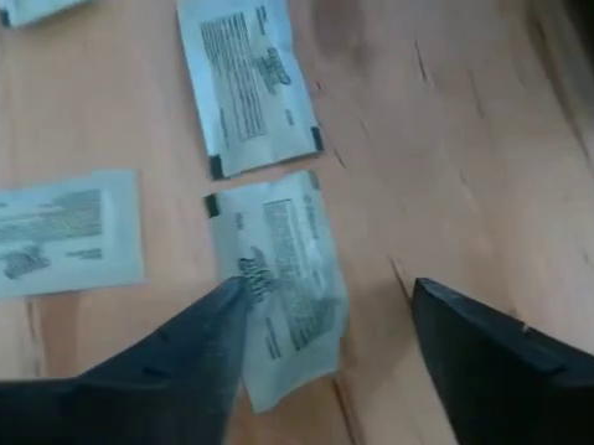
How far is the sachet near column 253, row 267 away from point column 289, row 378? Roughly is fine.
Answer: 0.03 meters.
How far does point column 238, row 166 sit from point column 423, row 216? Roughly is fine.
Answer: 0.06 meters.
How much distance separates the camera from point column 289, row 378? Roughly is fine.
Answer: 0.11 meters.
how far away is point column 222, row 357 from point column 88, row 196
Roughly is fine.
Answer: 0.07 meters.
